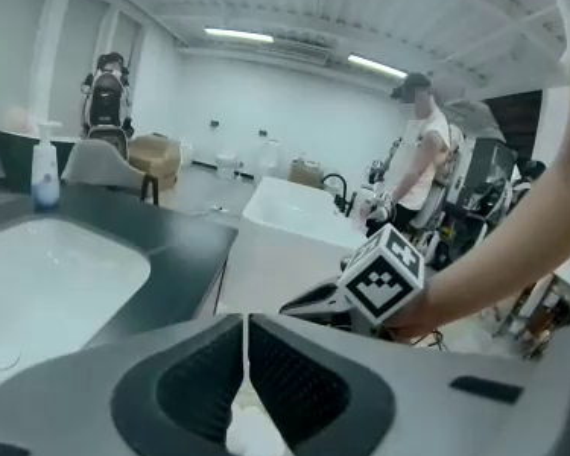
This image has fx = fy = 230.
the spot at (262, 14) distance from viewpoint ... 2.506 meters.
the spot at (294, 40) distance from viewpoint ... 3.180 meters.
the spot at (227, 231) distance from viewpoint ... 0.501 meters.
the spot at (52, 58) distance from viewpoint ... 1.349 meters.
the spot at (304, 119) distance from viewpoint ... 4.323 meters.
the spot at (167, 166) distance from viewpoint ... 2.600 meters.
